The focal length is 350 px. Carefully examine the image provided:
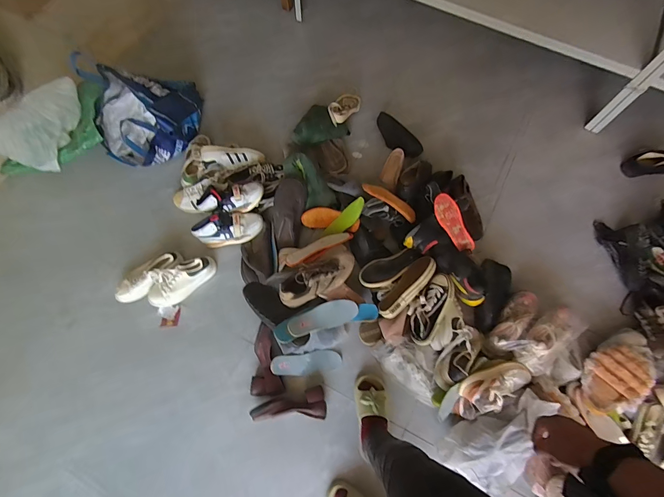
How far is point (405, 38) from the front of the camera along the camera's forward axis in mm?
1419

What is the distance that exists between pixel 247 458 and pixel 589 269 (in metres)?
1.349

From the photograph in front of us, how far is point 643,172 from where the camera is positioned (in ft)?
4.168

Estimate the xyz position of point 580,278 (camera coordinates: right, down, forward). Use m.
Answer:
(0.905, 0.109, 1.269)

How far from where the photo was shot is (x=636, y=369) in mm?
1013

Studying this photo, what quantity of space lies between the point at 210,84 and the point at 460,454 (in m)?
1.665

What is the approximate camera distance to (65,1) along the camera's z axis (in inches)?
55.18

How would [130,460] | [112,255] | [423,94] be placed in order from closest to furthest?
[130,460] < [112,255] < [423,94]

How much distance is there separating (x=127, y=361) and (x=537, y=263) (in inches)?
59.47

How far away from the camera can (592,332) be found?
1.176 meters

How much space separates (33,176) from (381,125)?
1306 millimetres

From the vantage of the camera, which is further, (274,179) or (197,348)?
(274,179)

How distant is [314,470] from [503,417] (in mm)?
586

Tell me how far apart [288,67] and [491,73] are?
848mm

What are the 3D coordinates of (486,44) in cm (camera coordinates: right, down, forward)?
(60.4, -79.8, 135.8)

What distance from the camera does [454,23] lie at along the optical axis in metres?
1.333

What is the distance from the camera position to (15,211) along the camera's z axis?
1.238 meters

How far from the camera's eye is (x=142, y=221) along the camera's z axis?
4.392ft

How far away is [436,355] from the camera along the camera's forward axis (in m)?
1.100

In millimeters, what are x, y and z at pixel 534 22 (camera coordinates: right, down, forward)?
(706, -789, 1212)

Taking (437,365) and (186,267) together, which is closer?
(437,365)

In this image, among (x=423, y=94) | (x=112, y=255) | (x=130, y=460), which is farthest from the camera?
(x=423, y=94)

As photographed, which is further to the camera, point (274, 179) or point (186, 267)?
point (274, 179)
